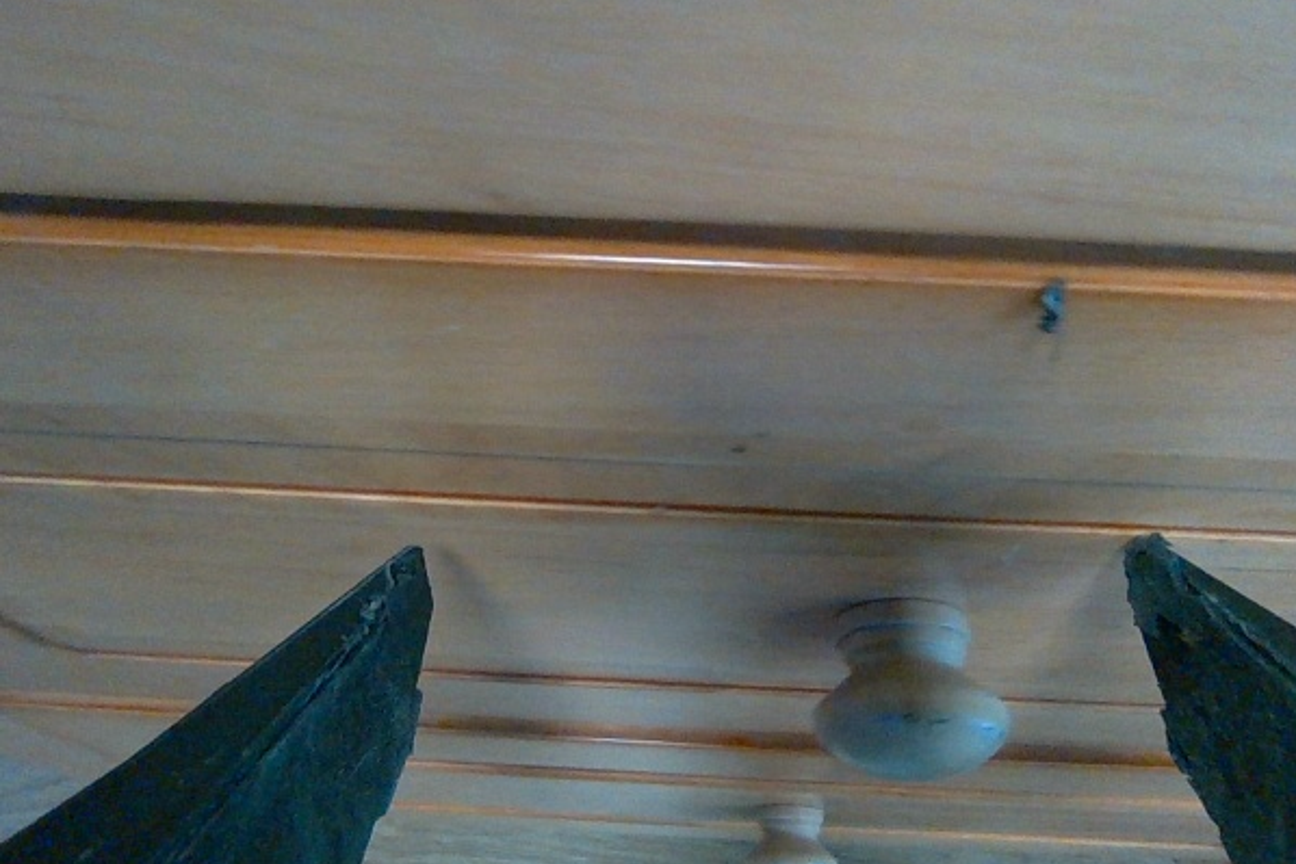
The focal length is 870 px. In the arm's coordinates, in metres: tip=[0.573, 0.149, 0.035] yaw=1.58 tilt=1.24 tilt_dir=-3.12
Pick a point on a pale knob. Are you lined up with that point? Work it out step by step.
Pale knob: at (909, 685)
Going straight down, the gripper lands at: (763, 569)
Offset right in the picture ≈ 0.018 m
Offset up in the picture ≈ -0.008 m
Picture right, in the arm's axes = (cos(yaw), sin(yaw)) = (cos(1.58), sin(1.58)) = (-0.009, 1.000)
Picture up, in the arm's axes = (-sin(yaw), cos(yaw)) = (-1.000, -0.009)
Move = offset right · picture right + offset up · picture up = 0.018 · (-0.009, 1.000) + (-0.008) · (-1.000, -0.009) = (0.008, 0.018) m
Target = tip + move = (0.573, 0.149) + (0.008, 0.018) = (0.581, 0.167) m
Distance to move = √(0.008² + 0.018²) = 0.01970 m
Lined up (within 0.02 m)? 0.01970 < 0.02, so yes
